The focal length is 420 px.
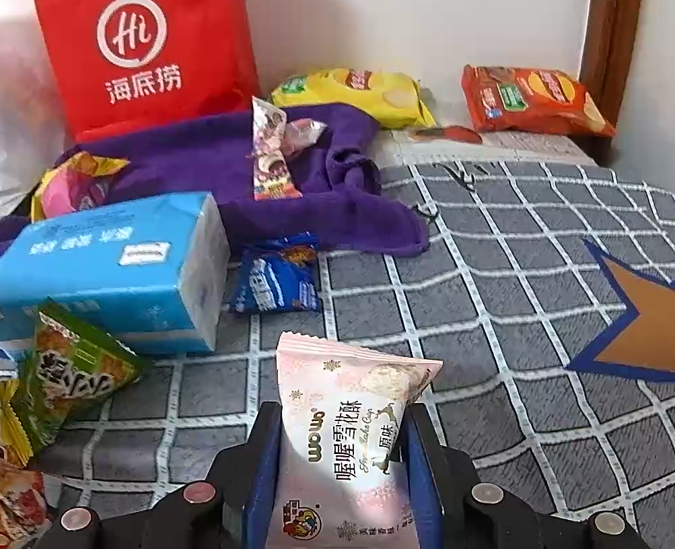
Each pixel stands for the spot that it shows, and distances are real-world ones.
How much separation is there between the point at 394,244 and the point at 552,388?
0.135 metres

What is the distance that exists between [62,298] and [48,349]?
0.105 ft

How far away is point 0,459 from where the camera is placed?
0.418 feet

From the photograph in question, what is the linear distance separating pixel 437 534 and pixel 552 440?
0.124 m

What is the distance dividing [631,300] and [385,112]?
1.008 ft

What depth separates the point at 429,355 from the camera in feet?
0.680

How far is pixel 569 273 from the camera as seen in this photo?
246 mm

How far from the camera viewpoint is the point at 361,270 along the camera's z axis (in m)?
0.262

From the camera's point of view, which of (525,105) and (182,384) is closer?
(182,384)

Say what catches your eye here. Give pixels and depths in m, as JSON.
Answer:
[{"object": "blue packet", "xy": [278, 279], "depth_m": 0.236}, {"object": "grey checked cloth", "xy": [538, 323], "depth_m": 0.217}, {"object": "pale pink snack packet", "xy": [346, 450], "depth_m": 0.094}, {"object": "purple towel", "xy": [228, 168], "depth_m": 0.376}, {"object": "red paper bag", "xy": [147, 40], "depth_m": 0.355}]

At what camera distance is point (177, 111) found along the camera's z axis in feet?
1.354

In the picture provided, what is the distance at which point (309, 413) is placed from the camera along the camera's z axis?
103mm

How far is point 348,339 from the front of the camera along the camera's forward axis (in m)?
0.221

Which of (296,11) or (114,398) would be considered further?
(296,11)

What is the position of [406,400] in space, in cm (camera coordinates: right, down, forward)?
(1.8, 3.4, 10.7)

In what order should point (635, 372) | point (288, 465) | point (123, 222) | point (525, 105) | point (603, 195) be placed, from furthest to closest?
point (525, 105) → point (603, 195) → point (123, 222) → point (635, 372) → point (288, 465)

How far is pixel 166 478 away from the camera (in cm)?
16.2

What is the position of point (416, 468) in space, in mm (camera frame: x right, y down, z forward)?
(18, 45, 87)
